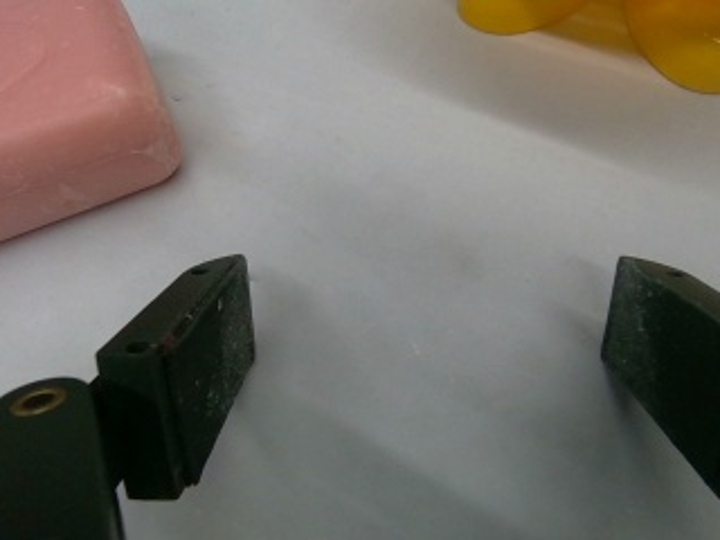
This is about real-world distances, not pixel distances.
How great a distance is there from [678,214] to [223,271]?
0.346 feet

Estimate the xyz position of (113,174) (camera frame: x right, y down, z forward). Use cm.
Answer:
(-5.5, -2.1, 11.3)

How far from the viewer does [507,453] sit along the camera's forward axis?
92 mm

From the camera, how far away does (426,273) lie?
11.0 centimetres

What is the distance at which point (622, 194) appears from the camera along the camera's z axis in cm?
11.7

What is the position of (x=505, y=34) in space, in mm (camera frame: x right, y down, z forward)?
(44, -71, 145)

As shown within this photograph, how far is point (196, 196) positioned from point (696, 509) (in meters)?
0.12

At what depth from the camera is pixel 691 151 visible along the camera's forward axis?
12.2 centimetres

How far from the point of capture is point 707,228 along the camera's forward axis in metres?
0.11

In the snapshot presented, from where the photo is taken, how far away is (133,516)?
8.1 centimetres

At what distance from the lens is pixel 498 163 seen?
124mm

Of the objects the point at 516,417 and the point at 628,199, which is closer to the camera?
the point at 516,417

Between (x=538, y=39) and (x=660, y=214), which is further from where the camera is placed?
(x=538, y=39)

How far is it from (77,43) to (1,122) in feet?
0.08

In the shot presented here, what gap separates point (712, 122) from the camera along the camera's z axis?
0.415ft

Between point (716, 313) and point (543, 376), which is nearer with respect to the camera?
point (716, 313)

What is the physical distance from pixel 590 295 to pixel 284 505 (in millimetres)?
76

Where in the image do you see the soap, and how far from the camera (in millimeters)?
(19, 120), 101 millimeters
